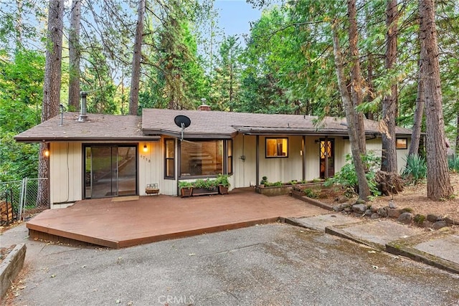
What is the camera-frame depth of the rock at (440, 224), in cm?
420.7
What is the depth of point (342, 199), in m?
6.469
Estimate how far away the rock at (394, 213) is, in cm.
491.8
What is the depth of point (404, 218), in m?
4.648
